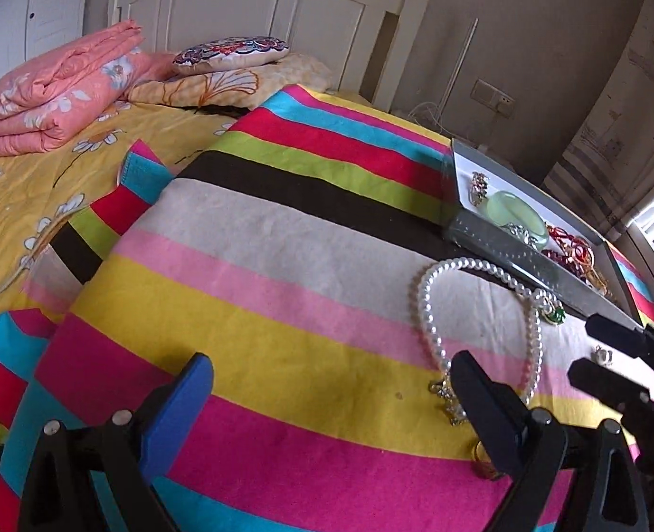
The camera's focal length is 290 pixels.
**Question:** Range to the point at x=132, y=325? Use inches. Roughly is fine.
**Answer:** approximately 5 in

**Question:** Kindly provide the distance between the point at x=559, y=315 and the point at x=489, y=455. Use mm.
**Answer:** approximately 177 mm

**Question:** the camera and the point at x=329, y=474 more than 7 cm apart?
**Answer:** yes

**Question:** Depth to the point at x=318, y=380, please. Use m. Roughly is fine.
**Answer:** approximately 0.12 m

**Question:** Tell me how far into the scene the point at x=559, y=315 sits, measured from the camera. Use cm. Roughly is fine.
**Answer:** approximately 18 cm

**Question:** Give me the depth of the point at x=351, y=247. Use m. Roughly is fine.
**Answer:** approximately 0.18 m

